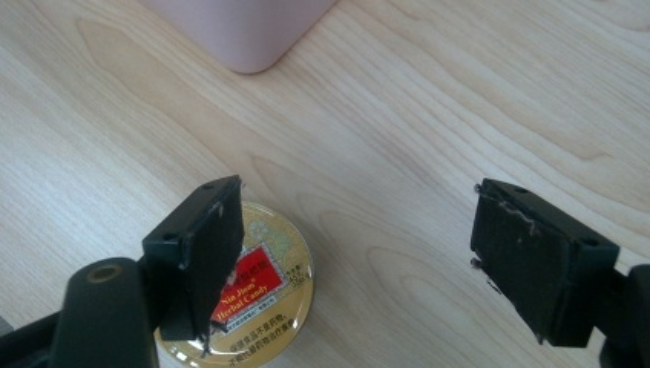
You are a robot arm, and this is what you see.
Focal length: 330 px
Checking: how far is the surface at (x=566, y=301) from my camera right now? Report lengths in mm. The surface at (x=566, y=301) sits about 68mm away.
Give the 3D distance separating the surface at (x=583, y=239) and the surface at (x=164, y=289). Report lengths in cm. About 8.6cm apart.
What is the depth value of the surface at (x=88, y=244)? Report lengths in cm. Maybe 15.9cm.
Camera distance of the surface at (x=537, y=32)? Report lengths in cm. Approximately 20.5cm.
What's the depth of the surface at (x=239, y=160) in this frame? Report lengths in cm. Close to 17.4cm.
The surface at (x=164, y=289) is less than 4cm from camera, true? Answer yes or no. No
